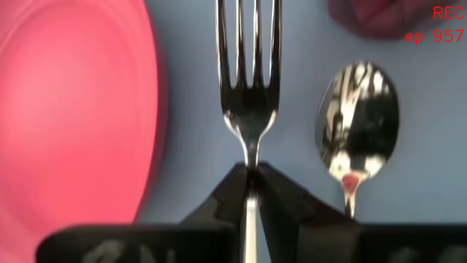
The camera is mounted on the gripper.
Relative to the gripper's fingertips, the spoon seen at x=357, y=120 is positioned forty-three millimetres to the right, twenty-five millimetres up and one millimetre forward.
